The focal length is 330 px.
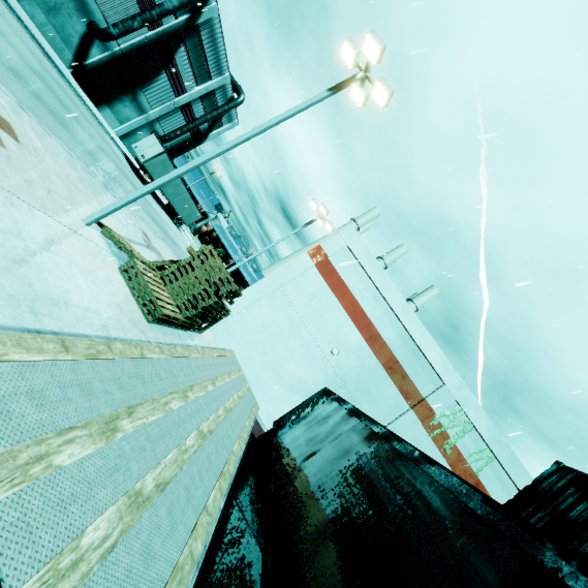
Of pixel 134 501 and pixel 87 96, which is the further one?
pixel 87 96

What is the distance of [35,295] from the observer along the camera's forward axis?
5121mm

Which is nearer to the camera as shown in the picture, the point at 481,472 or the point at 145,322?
the point at 145,322

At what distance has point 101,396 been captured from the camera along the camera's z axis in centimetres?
260

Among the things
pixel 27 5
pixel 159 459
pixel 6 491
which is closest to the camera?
pixel 6 491

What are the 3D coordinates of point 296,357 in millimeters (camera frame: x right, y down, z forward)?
(142, 3695, 19731)

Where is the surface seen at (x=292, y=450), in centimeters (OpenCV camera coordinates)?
(-2, 432, 939)

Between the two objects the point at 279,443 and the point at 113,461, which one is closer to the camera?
the point at 113,461

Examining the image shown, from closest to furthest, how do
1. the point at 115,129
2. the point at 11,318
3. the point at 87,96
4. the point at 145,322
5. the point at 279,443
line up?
1. the point at 11,318
2. the point at 145,322
3. the point at 279,443
4. the point at 87,96
5. the point at 115,129

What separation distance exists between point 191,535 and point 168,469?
0.56m

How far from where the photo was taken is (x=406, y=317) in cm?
2016

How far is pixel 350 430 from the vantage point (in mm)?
8014

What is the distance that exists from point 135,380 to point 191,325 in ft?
33.9

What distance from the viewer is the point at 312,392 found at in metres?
19.4

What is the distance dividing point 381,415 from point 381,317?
222 inches

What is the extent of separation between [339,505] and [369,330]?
15545 millimetres

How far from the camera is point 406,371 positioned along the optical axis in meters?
19.9

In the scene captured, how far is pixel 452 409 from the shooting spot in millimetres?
19503

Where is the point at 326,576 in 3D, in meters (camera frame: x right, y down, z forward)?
(0.37, 3.24, 3.95)

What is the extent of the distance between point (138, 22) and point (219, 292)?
28.4 m

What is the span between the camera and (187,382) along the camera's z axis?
4.87 meters

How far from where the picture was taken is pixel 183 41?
3149 cm

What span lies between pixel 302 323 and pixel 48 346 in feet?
59.2
